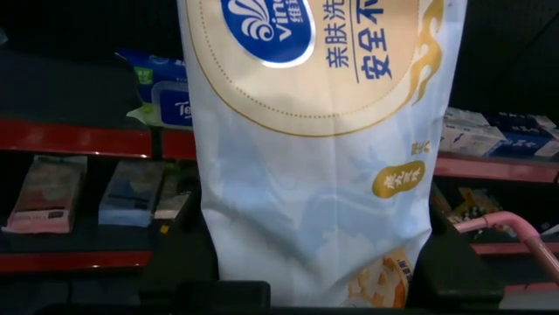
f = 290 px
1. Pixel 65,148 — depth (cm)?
about 39.7cm
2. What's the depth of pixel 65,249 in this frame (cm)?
about 66.1cm
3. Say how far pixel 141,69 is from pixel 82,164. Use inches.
about 21.3in
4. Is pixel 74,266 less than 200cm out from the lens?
yes
